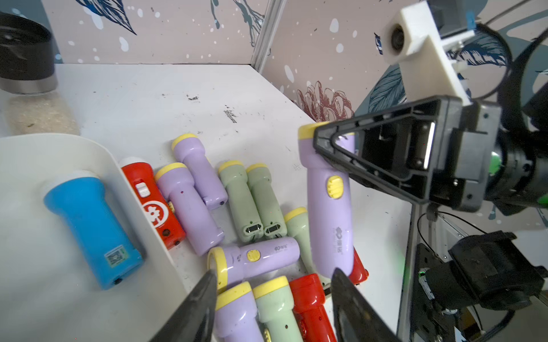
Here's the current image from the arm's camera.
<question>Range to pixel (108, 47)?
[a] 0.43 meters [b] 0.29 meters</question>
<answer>[a] 0.43 meters</answer>
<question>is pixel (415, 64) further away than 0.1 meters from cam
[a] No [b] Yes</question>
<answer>[b] Yes</answer>
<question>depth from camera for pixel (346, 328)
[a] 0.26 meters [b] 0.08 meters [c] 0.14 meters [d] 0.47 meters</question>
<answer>[b] 0.08 meters</answer>
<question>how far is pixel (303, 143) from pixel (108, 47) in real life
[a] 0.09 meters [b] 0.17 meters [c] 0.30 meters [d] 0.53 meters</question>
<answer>[d] 0.53 meters</answer>
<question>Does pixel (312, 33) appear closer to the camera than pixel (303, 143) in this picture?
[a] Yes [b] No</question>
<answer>[b] No</answer>
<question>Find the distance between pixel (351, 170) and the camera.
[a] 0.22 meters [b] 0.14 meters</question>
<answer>[b] 0.14 meters</answer>
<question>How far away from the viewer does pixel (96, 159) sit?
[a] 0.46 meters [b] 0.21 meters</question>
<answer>[b] 0.21 meters</answer>
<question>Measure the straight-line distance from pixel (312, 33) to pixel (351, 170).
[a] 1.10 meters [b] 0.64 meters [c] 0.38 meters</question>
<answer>[b] 0.64 meters</answer>
